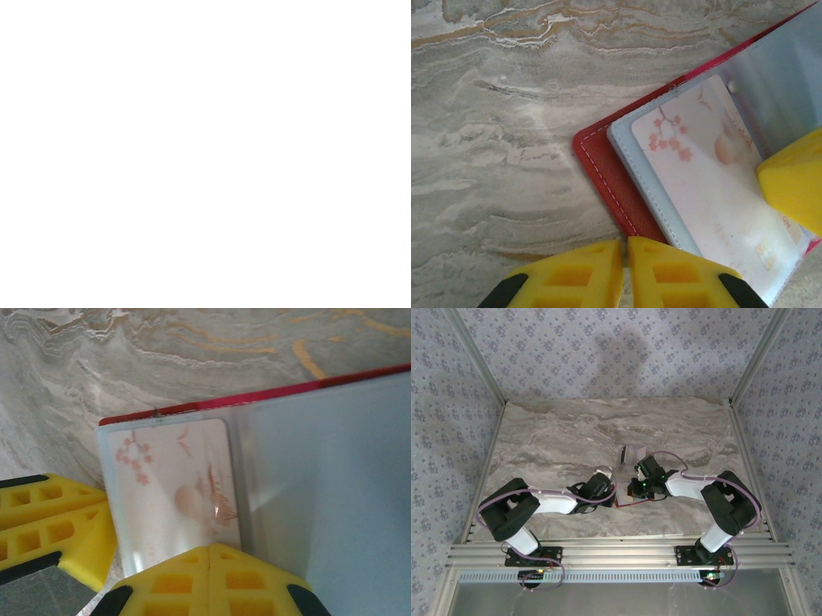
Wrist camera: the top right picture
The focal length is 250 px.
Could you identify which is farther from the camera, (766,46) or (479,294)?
(766,46)

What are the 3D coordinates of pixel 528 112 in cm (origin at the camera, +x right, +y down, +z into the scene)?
(-3.2, -1.5, 8.8)

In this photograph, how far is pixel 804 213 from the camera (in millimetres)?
90

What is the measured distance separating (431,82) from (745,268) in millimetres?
131

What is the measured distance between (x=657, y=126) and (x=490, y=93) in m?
0.06

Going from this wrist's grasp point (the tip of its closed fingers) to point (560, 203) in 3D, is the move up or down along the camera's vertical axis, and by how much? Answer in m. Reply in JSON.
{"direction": "up", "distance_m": 0.018}

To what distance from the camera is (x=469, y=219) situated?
79 mm

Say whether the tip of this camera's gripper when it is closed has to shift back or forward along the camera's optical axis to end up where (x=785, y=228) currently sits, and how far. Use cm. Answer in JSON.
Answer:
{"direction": "forward", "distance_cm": 1.7}

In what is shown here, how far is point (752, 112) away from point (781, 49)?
0.04 m

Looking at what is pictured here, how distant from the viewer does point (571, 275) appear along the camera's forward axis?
7.1 centimetres

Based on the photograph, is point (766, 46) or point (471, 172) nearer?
point (471, 172)

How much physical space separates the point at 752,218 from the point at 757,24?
0.333 feet

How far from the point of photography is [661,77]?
10.8 cm

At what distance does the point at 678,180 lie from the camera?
93 millimetres

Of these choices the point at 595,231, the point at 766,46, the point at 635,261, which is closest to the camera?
the point at 635,261

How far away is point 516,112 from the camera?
3.43 inches

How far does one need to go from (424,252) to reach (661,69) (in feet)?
0.35

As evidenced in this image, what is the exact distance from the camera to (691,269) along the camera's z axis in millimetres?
67

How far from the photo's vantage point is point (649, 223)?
96mm

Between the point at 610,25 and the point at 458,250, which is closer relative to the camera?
the point at 458,250

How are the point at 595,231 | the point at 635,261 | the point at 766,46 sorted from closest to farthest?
the point at 635,261, the point at 595,231, the point at 766,46

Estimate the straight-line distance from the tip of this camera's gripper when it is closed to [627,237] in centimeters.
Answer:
0.4

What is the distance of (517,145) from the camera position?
0.282 ft

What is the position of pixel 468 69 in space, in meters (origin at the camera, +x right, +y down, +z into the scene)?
(-0.051, -0.028, 0.084)

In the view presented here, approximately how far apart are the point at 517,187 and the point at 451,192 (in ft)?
0.06

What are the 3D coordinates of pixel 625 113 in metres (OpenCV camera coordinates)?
(0.002, -0.016, 0.100)

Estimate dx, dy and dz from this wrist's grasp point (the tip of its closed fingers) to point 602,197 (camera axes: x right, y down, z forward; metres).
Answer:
(-0.008, -0.019, 0.000)
